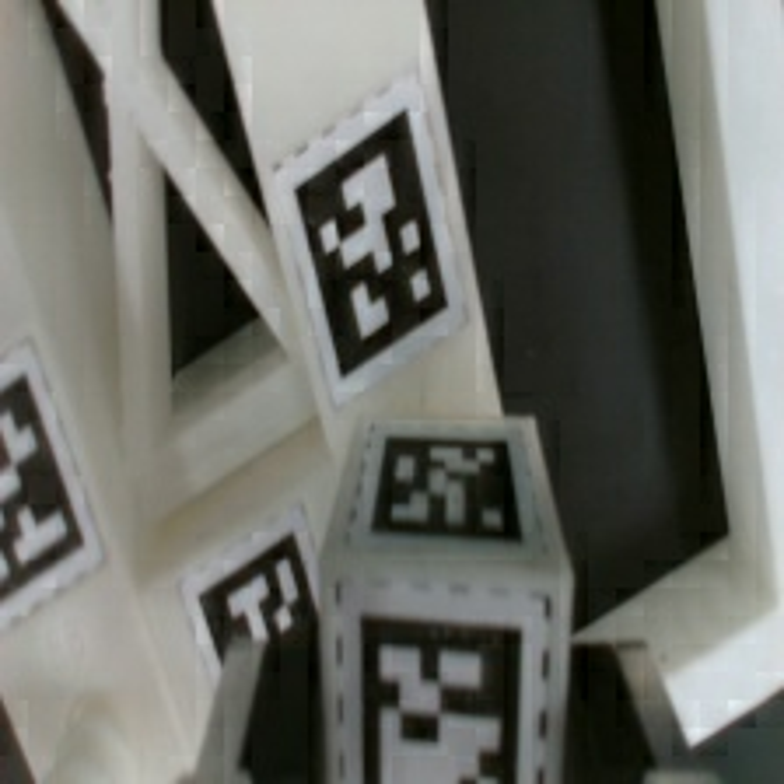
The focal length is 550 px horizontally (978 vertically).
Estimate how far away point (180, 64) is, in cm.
17.9
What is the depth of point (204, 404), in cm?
16.1
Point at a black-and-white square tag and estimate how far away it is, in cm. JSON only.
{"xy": [372, 257], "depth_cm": 13.6}
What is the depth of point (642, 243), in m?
0.194
